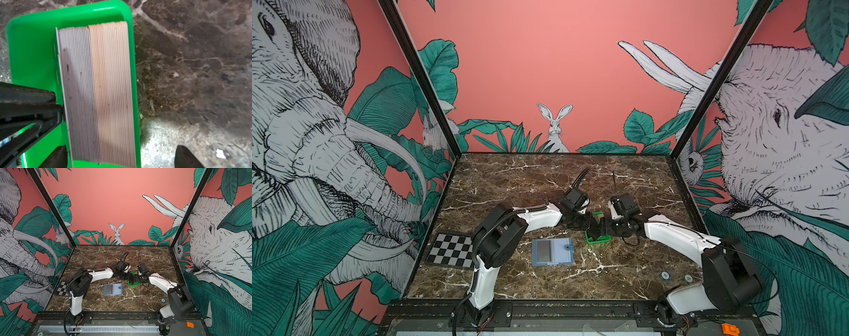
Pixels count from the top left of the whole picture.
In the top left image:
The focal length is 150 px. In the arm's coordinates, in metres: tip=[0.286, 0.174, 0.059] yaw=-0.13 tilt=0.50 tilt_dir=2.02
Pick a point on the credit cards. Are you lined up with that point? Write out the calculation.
Credit cards: at (96, 90)
Spot straight below the gripper: (119, 151)
Offset right in the image ≈ -0.015 m
Offset up in the image ≈ 0.035 m
Image right, in the arm's axes = (cos(yaw), sin(yaw)) = (cos(-0.13), sin(-0.13)) = (0.992, -0.130)
Image up, in the arm's axes = (-sin(yaw), cos(yaw)) = (0.130, 0.992)
Move = offset right · image right + offset up · image up = -0.015 · (0.992, -0.130) + 0.035 · (0.130, 0.992) = (-0.010, 0.037) m
Target = tip + move = (0.286, 0.174) + (-0.010, 0.037) = (0.276, 0.211) m
Distance to move = √((-0.010)² + 0.037²) = 0.038 m
Lined up (within 0.02 m)? 0.038 ≥ 0.02, so no
